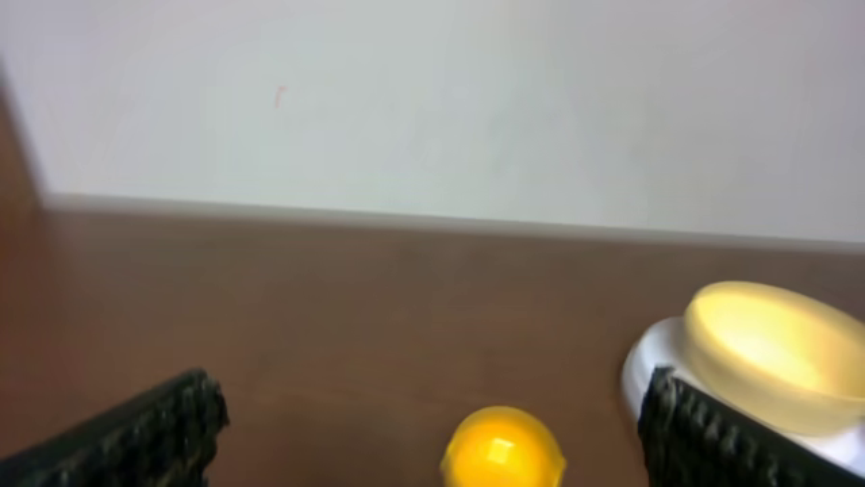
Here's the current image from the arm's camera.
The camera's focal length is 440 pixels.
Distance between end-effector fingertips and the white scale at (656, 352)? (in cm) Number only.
29.1

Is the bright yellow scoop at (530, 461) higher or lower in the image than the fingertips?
lower

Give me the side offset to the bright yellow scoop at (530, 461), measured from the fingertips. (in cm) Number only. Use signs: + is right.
+5.9

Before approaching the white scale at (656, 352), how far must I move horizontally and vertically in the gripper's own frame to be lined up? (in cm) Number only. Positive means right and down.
+16.6, +14.6

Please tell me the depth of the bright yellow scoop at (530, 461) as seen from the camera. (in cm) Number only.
27.3

